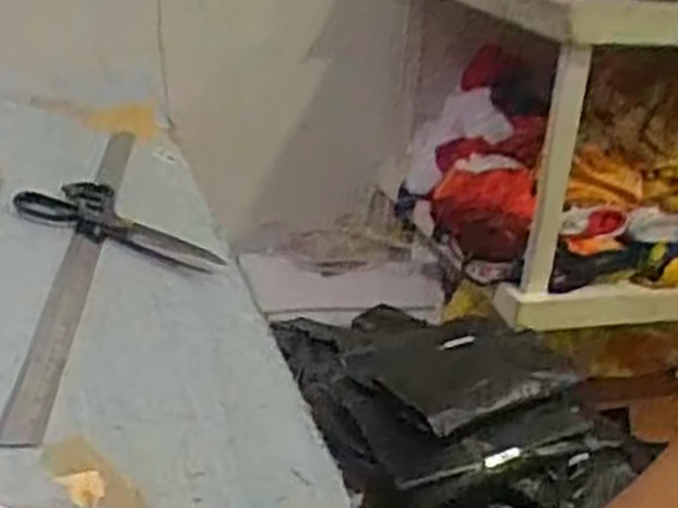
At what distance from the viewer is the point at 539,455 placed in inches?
44.13

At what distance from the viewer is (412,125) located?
2.014m

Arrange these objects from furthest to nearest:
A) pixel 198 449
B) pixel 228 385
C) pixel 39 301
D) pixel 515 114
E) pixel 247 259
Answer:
pixel 247 259
pixel 515 114
pixel 39 301
pixel 228 385
pixel 198 449

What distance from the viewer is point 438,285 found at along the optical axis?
6.773 ft

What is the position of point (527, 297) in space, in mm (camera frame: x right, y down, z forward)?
(315, 74, 1581)

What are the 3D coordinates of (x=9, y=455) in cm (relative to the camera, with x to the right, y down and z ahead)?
(-19.5, 11.9, 54.9)

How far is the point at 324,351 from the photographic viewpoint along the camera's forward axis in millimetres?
1279

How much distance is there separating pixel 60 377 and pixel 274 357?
147 millimetres

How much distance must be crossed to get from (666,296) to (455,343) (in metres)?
0.583

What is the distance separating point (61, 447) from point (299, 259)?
1.631 m

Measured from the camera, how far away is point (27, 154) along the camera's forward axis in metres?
1.427

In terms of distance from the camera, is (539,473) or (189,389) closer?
(189,389)

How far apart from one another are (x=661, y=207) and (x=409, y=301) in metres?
0.636

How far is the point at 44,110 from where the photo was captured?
1316 millimetres

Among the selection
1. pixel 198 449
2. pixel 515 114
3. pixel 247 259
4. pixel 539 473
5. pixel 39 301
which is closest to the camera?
pixel 198 449

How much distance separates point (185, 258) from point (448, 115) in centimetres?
131.1

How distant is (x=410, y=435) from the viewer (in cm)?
109.1

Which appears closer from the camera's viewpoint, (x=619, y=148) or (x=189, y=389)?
(x=189, y=389)

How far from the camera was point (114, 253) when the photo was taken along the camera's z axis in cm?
80.4

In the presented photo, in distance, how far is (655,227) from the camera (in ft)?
5.317

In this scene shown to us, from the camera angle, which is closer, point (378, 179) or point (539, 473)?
point (539, 473)

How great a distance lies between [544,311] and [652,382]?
473 millimetres

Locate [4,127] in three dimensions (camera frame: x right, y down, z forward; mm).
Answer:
(-494, -188, 1369)
